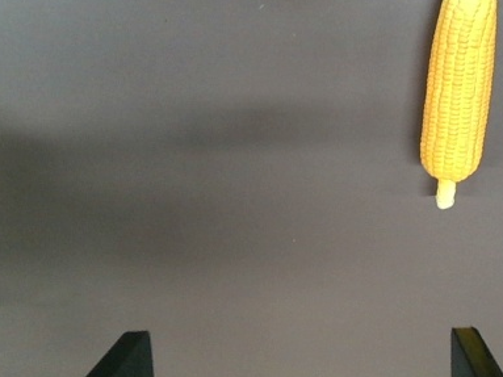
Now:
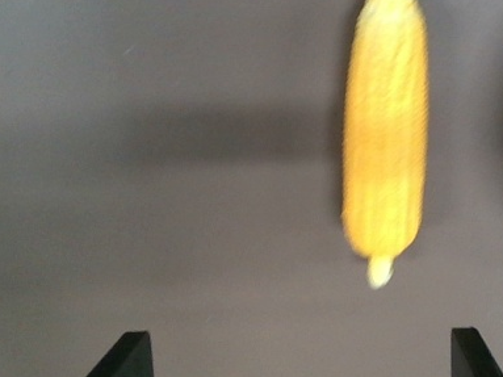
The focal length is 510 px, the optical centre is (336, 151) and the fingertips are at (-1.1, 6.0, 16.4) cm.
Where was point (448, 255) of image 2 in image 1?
[500, 193]
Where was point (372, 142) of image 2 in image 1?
[451, 82]
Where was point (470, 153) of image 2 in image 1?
out of view
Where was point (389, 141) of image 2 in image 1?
[465, 81]
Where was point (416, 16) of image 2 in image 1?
out of view
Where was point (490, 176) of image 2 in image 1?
out of view
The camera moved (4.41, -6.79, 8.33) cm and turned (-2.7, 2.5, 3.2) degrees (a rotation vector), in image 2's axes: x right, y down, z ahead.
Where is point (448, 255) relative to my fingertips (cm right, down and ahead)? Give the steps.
Same point in image 1: (500, 193)
Lens distortion: small
Corrected for the turn = (500, 193) rotated by (2.7, -2.5, -3.2) degrees = (477, 160)
Parallax in y = 160 - 255 = -95 px
Pixels from centre = 160 - 151 = 9 px
Depth = (focal length · move down - pixels from centre · move ahead) / parallax = (510 · (-6.79) - 9 · 8.33) / (-95) = (-3462.9 - 74.97) / (-95) = -3537.87 / (-95) = 37.2 cm
Right of the camera = (x - centre x) · depth / focal length = (448 - 336) · 37.2 / 510 = 8.2 cm
Down from the camera = (y - centre y) · depth / focal length = (255 - 151) · 37.2 / 510 = 7.6 cm
Offset = (right, down, depth) - fingertips = (8.2, 7.6, 37.2) - (-1.1, 6.0, 16.4) = (9.3, 1.6, 20.8) cm
If I closed now, would that point be between the fingertips? no
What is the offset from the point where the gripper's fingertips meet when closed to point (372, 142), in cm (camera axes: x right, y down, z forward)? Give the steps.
Same point in image 1: (451, 82)
Lens distortion: small
Corrected for the turn = (451, 82) rotated by (2.7, -2.5, -3.2) degrees = (424, 52)
Parallax in y = 52 - 142 = -90 px
Pixels from centre = 52 - 151 = -99 px
Depth = (focal length · move down - pixels from centre · move ahead) / parallax = (510 · (-6.79) - (-99) · 8.33) / (-90) = (-3462.9 - (-824.67)) / (-90) = -2638.23 / (-90) = 29.3 cm
Right of the camera = (x - centre x) · depth / focal length = (372 - 336) · 29.3 / 510 = 2.1 cm
Down from the camera = (y - centre y) · depth / focal length = (142 - 151) · 29.3 / 510 = -0.5 cm
Offset = (right, down, depth) - fingertips = (2.1, -0.5, 29.3) - (-1.1, 6.0, 16.4) = (3.2, -6.5, 12.9) cm
If I closed now, would that point be between the fingertips? no
